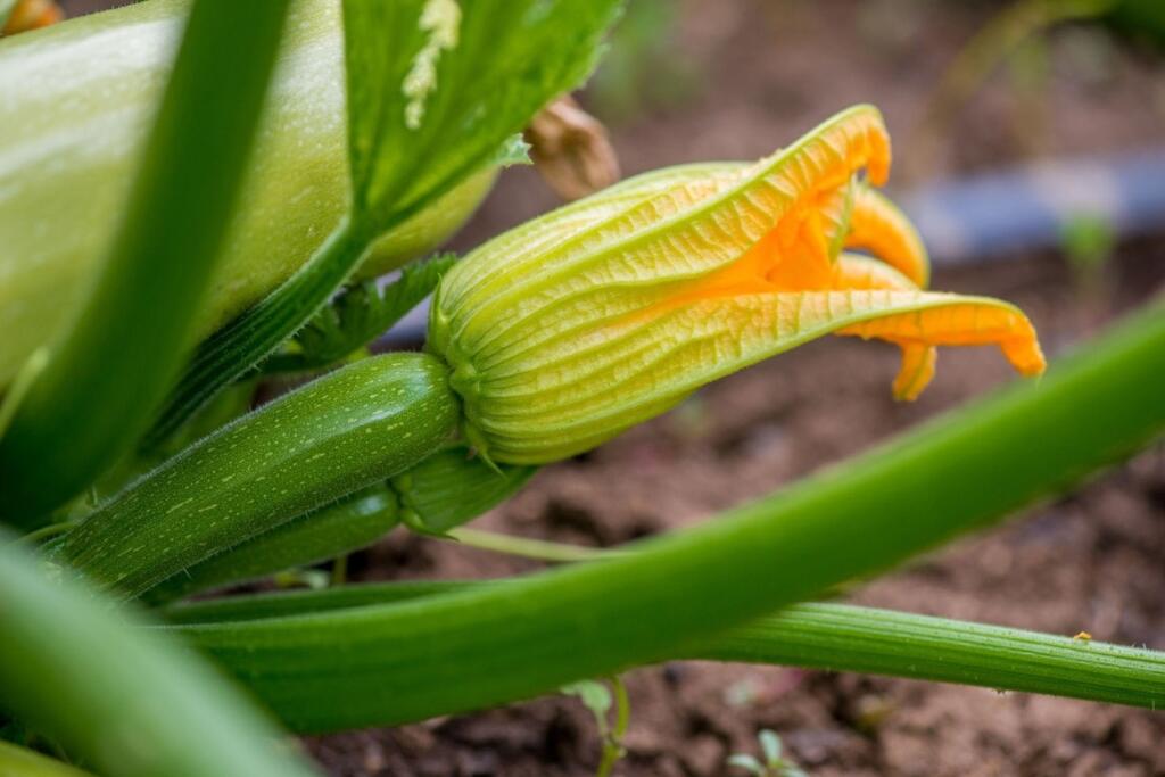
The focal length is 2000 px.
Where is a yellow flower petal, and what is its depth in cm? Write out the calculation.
Pixel: (887, 236)
Opposite edges: (854, 197), (928, 283)
Span in pixels = √((928 - 854)² + (283 - 197)²) = 113 px
True span ≈ 2.7 cm
Depth = focal length × true span / span in pixels = 2000 × 2.7 / 113 = 47.8 cm
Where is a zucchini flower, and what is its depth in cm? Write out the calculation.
Pixel: (694, 292)
Opposite edges: (434, 348), (918, 241)
Span in pixels = √((918 - 434)² + (348 - 241)²) = 496 px
True span ≈ 10.4 cm
Depth = focal length × true span / span in pixels = 2000 × 10.4 / 496 = 41.9 cm
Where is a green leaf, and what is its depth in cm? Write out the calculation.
Pixel: (358, 317)
Opposite edges: (265, 371), (454, 256)
Span in pixels = √((454 - 265)² + (371 - 256)²) = 221 px
True span ≈ 4.9 cm
Depth = focal length × true span / span in pixels = 2000 × 4.9 / 221 = 44.3 cm
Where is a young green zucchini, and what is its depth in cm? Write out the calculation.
Pixel: (270, 472)
Opposite edges: (74, 567), (447, 381)
Span in pixels = √((447 - 74)² + (567 - 381)²) = 417 px
True span ≈ 8.6 cm
Depth = focal length × true span / span in pixels = 2000 × 8.6 / 417 = 41.2 cm
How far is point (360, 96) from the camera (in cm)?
36.5
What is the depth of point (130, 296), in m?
0.338
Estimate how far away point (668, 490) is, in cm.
61.8
